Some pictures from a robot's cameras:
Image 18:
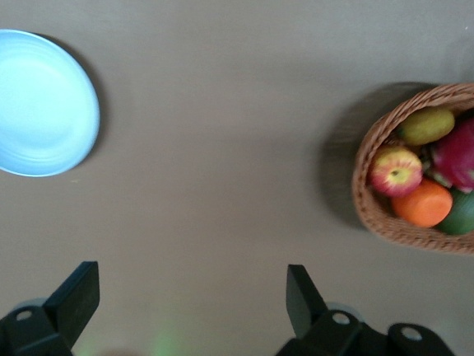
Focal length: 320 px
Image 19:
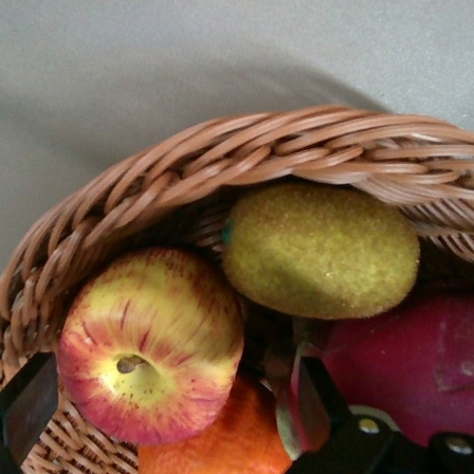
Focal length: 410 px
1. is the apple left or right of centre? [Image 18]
Right
